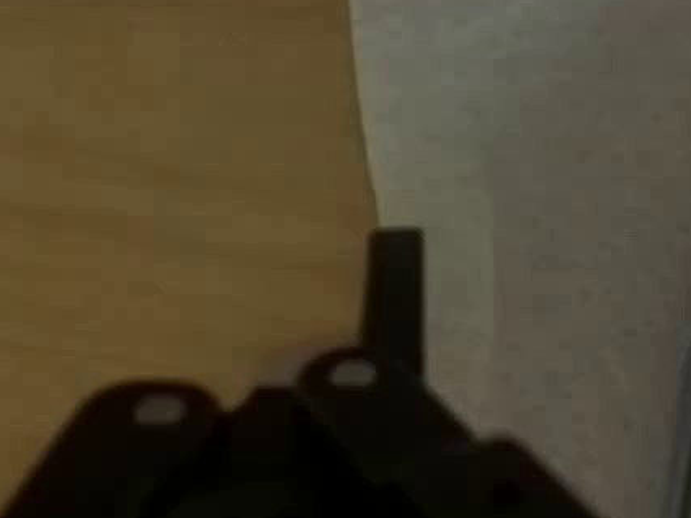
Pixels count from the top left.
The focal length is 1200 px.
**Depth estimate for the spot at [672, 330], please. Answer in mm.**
196 mm

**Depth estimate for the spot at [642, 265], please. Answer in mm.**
195 mm

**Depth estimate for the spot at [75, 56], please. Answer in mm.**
213 mm

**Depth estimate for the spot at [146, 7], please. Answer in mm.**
209 mm

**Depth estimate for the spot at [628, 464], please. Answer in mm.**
201 mm

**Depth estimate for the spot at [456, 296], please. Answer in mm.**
204 mm

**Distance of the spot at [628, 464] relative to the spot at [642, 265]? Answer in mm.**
34 mm

